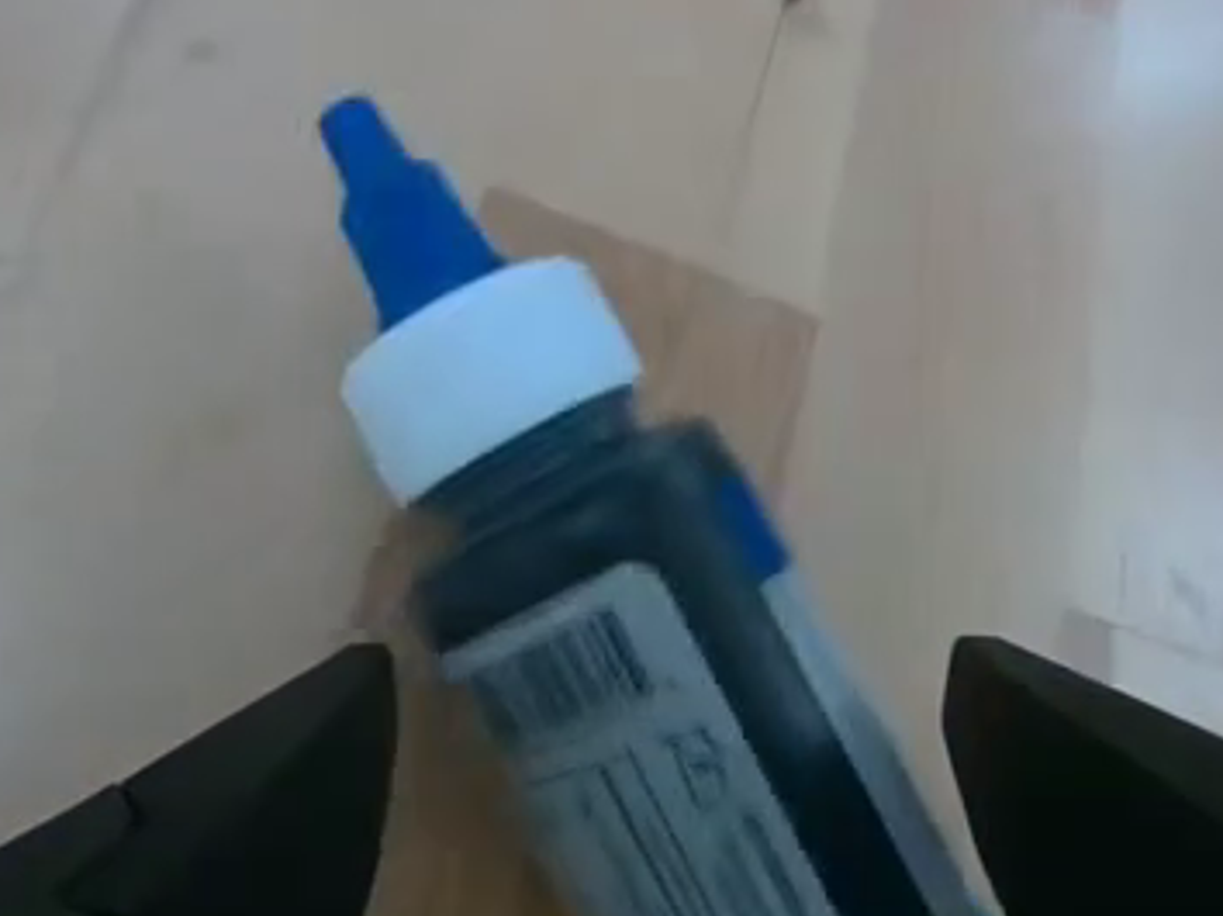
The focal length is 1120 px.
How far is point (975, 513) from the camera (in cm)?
15.7
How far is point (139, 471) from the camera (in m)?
0.120
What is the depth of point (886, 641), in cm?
14.7
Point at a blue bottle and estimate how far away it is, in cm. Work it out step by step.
Pixel: (665, 724)
Opposite edges: (479, 726), (790, 553)
Size in pixels = √((790 − 479)² + (726 − 553)²) = 356 px
Real size ≈ 3.1 cm
Depth = focal length × real size / size in pixels = 1120 × 3.1 / 356 = 9.8 cm
